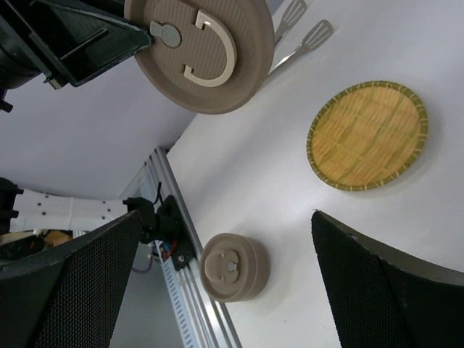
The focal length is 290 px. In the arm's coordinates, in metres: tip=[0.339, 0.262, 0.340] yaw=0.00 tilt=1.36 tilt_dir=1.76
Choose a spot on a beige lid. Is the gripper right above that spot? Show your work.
Beige lid: pixel (213, 72)
Where the gripper would land: (388, 265)
Error right in the image ≈ -0.030 m
Error up in the image ≈ 0.128 m
Image right, in the arm's axes = (cos(yaw), sin(yaw)) = (cos(0.00), sin(0.00)) = (1.000, 0.000)
Image up, in the arm's axes = (-sin(yaw), cos(yaw)) = (0.000, 1.000)
Move = error right × image right + error up × image up = -0.030 × (1.000, 0.000) + 0.128 × (0.000, 1.000) = (-0.030, 0.128) m
Target = tip + move = (0.339, 0.262) + (-0.030, 0.128) = (0.309, 0.390) m
Length of the move = √((-0.030)² + 0.128²) = 0.131 m
Lined up (within 0.02 m)? 0.131 ≥ 0.02, so no
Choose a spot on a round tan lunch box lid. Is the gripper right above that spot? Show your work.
Round tan lunch box lid: pixel (234, 262)
Where the gripper would land: (388, 265)
Error right in the image ≈ -0.221 m
Error up in the image ≈ 0.018 m
Image right, in the arm's axes = (cos(yaw), sin(yaw)) = (cos(0.00), sin(0.00)) = (1.000, 0.000)
Image up, in the arm's axes = (-sin(yaw), cos(yaw)) = (0.000, 1.000)
Move = error right × image right + error up × image up = -0.221 × (1.000, 0.000) + 0.018 × (0.000, 1.000) = (-0.221, 0.018) m
Target = tip + move = (0.339, 0.262) + (-0.221, 0.018) = (0.118, 0.280) m
Length of the move = √((-0.221)² + 0.018²) = 0.222 m
Lined up (within 0.02 m)? 0.222 ≥ 0.02, so no
